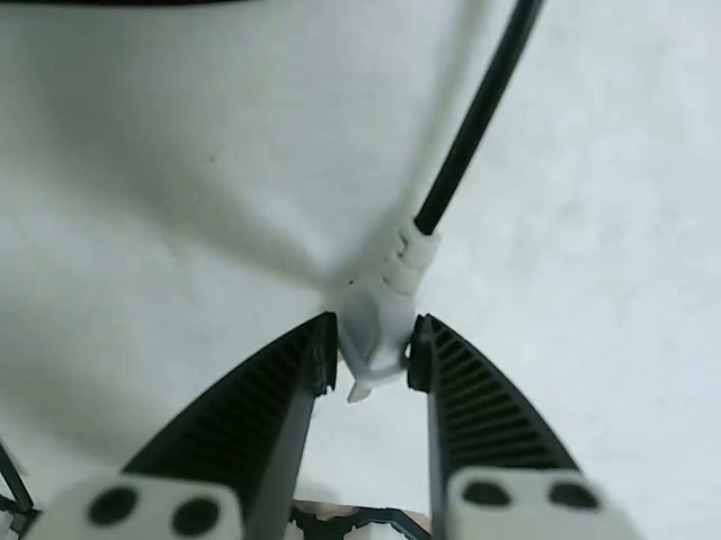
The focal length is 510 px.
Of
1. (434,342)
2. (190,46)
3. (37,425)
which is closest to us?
(190,46)

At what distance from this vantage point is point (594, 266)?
11.6 cm

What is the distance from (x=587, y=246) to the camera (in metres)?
0.112

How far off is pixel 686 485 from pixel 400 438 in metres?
0.111

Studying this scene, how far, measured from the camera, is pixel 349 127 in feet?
0.316

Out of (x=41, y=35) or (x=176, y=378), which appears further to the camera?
(x=176, y=378)

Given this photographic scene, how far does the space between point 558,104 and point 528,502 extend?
6.5 centimetres

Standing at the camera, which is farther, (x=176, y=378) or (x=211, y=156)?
(x=176, y=378)

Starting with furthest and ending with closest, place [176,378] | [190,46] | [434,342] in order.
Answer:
1. [176,378]
2. [434,342]
3. [190,46]

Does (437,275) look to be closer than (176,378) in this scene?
Yes

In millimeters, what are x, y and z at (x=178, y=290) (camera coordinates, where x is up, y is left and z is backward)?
(-7, 46, -135)

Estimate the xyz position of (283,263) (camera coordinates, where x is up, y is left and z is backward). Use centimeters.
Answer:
(0.0, 1.7, -12.4)

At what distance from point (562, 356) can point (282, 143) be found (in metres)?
0.096

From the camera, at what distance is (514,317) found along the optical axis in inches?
5.18

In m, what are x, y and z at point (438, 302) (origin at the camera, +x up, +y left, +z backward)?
(-0.010, -0.021, -0.130)

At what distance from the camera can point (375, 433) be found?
184 mm

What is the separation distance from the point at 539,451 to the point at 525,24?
6.9 cm

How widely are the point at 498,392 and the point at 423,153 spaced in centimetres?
4.9

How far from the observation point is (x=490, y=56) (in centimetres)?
8.5

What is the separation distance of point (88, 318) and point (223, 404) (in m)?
0.073

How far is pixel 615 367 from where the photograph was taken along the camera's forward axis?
143 millimetres

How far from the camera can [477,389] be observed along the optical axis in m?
0.101

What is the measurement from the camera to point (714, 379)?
0.469ft
